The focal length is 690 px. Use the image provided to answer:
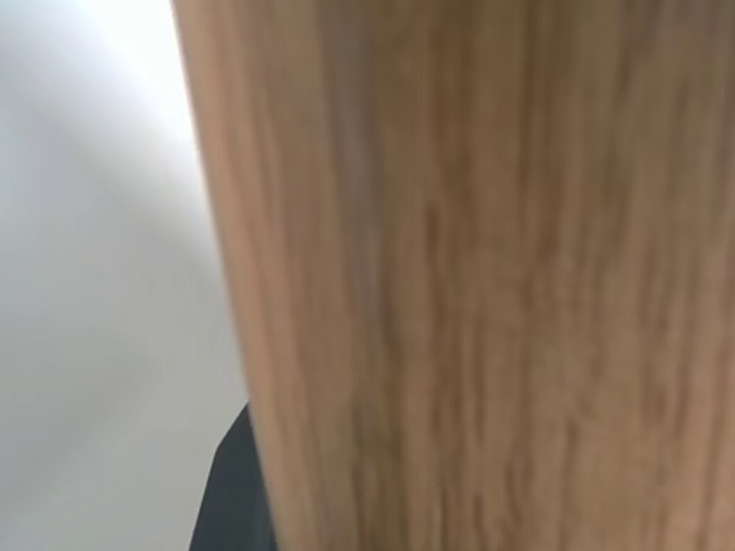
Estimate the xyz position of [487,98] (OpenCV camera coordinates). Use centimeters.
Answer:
(0.8, -1.2, 4.6)

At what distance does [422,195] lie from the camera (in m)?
0.049

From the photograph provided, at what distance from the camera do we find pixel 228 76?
0.157ft

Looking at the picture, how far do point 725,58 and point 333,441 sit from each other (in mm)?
41

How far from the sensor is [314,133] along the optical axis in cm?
4.8

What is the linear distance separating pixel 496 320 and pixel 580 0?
0.024 meters

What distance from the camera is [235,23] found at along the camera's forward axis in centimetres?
4.6

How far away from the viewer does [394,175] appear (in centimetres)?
4.8

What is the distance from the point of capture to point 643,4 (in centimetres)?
4.3

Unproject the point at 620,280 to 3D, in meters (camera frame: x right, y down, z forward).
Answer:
(0.019, 0.000, 0.051)

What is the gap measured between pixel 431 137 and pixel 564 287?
0.015 meters

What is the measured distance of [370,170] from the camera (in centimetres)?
4.8

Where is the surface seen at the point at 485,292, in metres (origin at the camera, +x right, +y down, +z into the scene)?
(0.009, 0.001, 0.052)

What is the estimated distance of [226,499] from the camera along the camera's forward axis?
7.0 cm

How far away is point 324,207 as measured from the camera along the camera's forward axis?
0.050 meters
